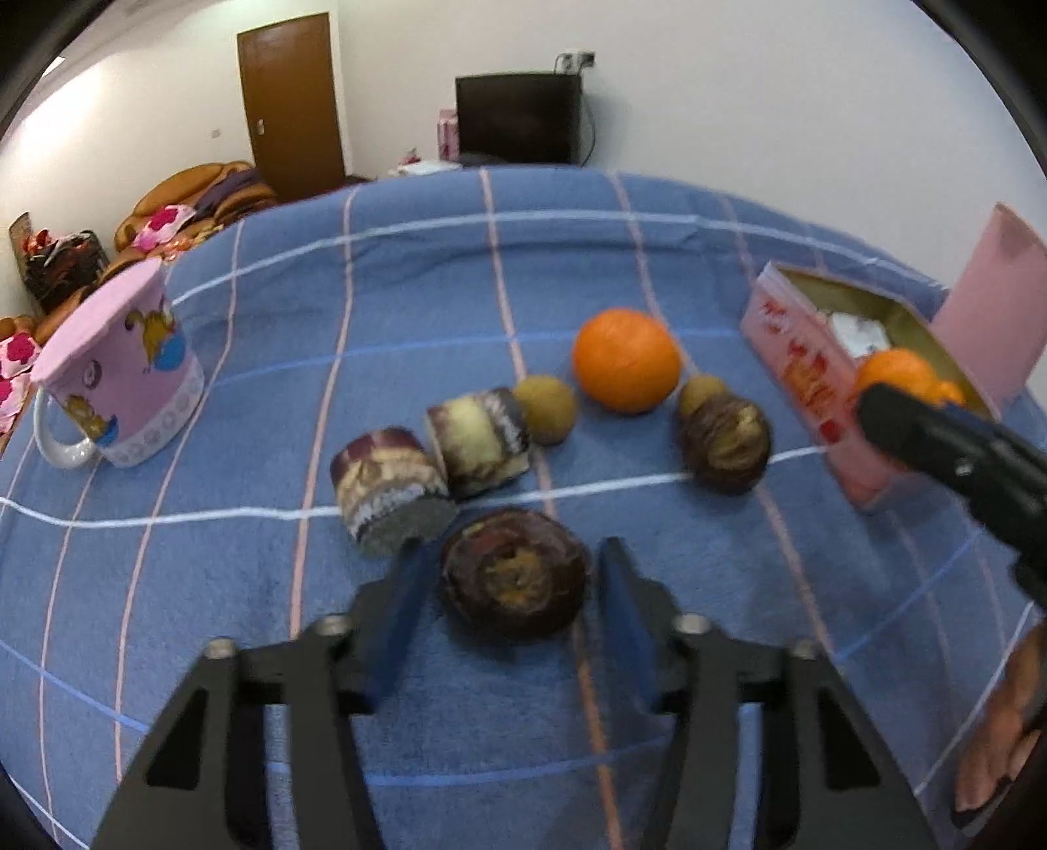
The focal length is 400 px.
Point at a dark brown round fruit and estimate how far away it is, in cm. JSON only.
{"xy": [514, 582], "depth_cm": 10.1}
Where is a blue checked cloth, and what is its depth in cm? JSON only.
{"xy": [406, 314], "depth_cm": 20.8}
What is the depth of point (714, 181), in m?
0.943
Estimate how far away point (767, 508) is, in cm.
13.8
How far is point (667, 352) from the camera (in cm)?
15.3
